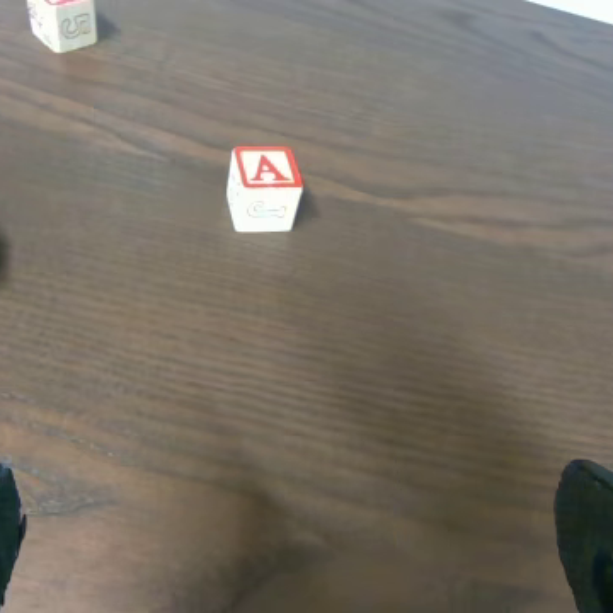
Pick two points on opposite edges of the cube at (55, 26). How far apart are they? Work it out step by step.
Real span ≈ 3.9 cm
Endpoints: (31, 26), (96, 26)
Span in pixels = 96 - 31 = 65 px
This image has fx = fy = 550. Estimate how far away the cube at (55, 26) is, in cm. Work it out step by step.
Distance from the camera = focal length · real span / span in pixels = 550 · 3.9 / 65 = 33.0 cm
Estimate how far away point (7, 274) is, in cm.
23.8
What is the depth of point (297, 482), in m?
0.21
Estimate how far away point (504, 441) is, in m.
0.24
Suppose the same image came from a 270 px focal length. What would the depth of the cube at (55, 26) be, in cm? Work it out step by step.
Distance from the camera = focal length · real span / span in pixels = 270 · 3.9 / 65 = 16.2 cm
